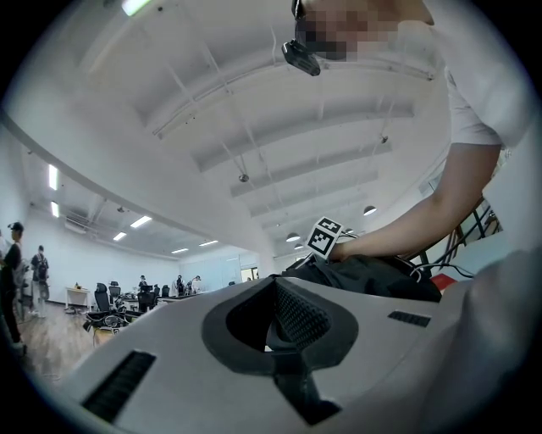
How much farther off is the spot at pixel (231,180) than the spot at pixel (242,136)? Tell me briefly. 113 cm behind.
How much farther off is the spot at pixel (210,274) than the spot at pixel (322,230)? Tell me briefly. 496 cm behind.
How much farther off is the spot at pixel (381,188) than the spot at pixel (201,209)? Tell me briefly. 206 cm behind.
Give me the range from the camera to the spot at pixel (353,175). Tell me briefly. Close to 411 cm.
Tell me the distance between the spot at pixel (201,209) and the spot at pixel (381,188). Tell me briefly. I'd say 682 cm.
